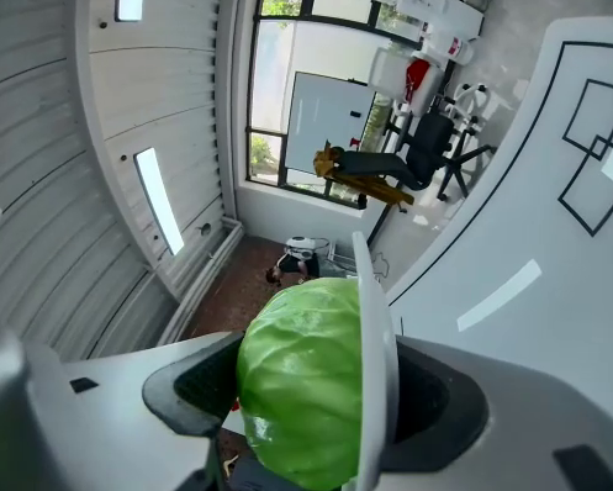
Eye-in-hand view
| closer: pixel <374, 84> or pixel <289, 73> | Pixel <374, 84> |
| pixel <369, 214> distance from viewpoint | 2.8 m |
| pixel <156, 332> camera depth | 1.9 m |
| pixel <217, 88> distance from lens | 1.8 m |
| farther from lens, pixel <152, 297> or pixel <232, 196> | Pixel <232, 196> |
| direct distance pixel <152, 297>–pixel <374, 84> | 3.3 m |
